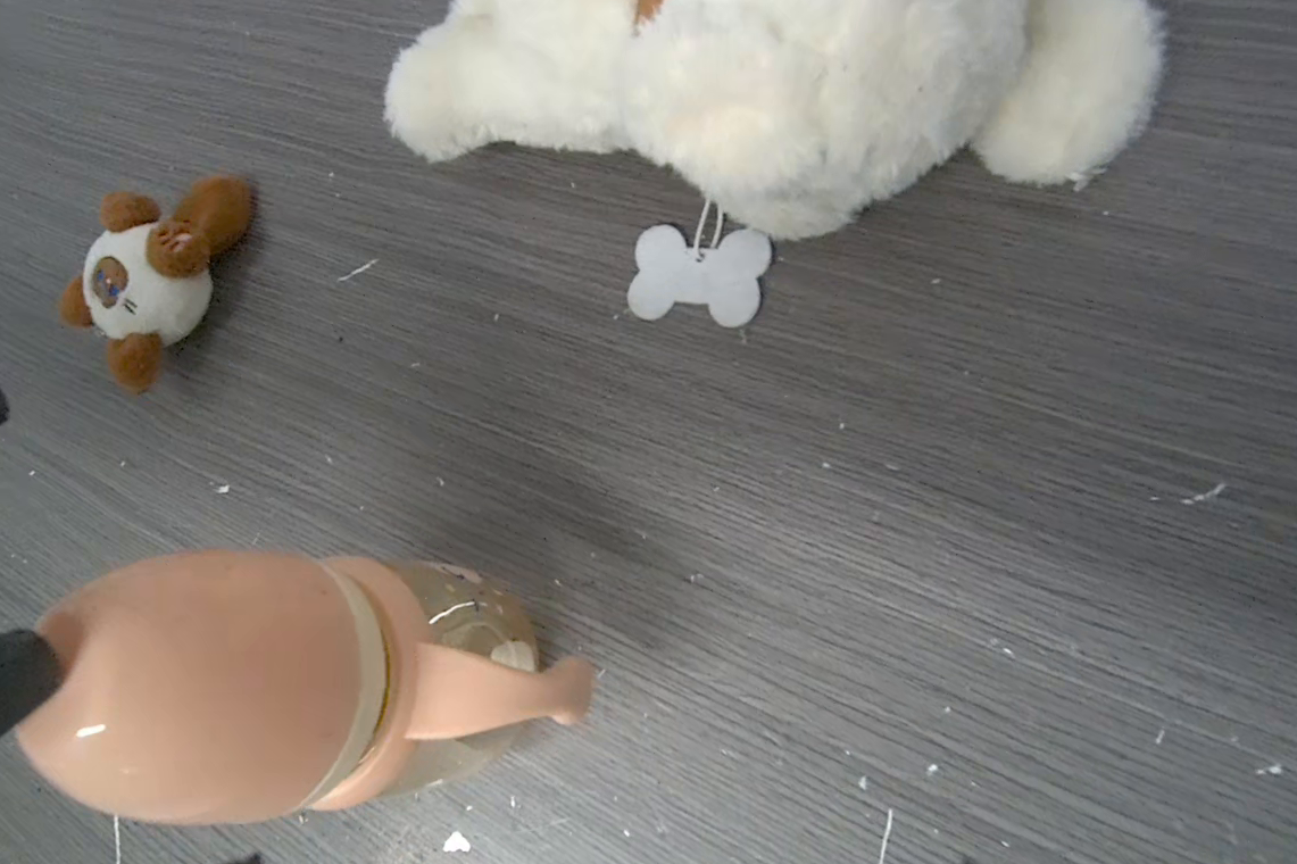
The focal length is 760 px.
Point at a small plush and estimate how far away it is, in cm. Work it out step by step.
Location: (138, 292)
Edges: (94, 240), (211, 297)
Size in the image = √((211 − 94)² + (297 − 240)²) = 130 px
Real size ≈ 6.7 cm
Distance from the camera = focal length × real size ÷ size in the image = 760 × 6.7 ÷ 130 = 39.2 cm
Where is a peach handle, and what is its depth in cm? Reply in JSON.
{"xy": [472, 695], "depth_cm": 20.4}
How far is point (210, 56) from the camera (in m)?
0.450
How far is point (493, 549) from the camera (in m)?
0.309
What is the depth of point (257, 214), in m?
0.404
